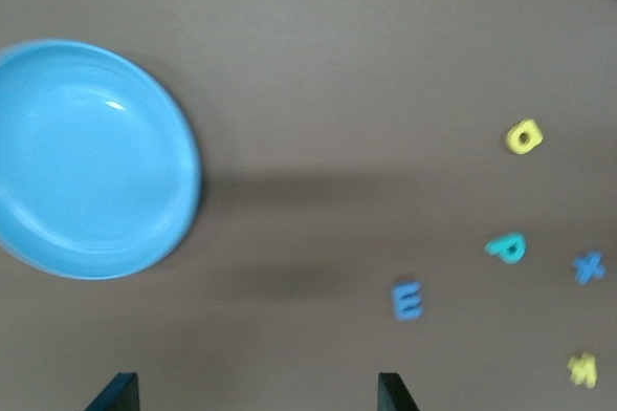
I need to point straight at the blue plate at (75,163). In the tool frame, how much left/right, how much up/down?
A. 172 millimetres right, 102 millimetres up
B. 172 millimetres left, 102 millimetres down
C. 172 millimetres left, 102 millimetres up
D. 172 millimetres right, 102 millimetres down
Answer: C
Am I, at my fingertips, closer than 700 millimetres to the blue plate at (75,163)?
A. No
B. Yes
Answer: B
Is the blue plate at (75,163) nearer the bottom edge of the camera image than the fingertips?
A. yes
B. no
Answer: B
